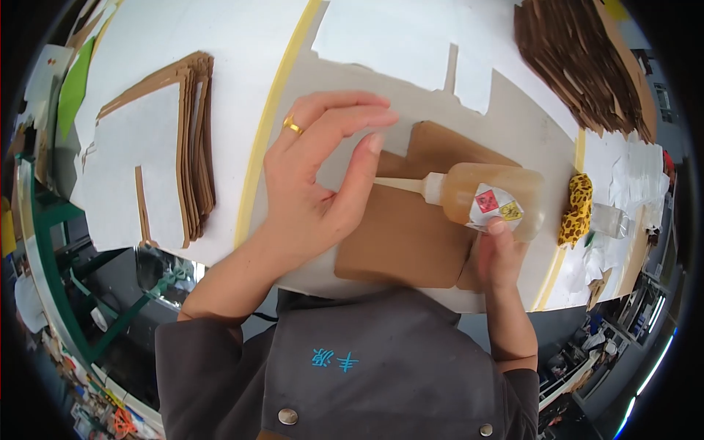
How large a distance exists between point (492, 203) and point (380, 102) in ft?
0.375

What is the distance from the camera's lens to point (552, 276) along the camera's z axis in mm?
320

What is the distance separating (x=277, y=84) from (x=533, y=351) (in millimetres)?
519

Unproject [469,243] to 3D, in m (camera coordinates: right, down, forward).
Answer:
(0.163, 0.037, 0.270)

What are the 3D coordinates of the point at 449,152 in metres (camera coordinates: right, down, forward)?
(0.119, -0.073, 0.238)

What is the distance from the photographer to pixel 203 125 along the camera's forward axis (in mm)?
202

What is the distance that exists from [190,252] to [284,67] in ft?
0.824

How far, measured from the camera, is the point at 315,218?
0.452 ft

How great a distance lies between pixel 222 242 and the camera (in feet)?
0.775

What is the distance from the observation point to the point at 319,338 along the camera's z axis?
0.572 ft

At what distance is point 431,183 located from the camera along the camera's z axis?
19.3 cm

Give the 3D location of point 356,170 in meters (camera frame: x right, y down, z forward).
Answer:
(0.005, -0.027, 0.134)

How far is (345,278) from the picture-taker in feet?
0.834

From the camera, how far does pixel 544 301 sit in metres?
0.329

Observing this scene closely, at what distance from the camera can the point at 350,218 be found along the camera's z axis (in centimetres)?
14.0
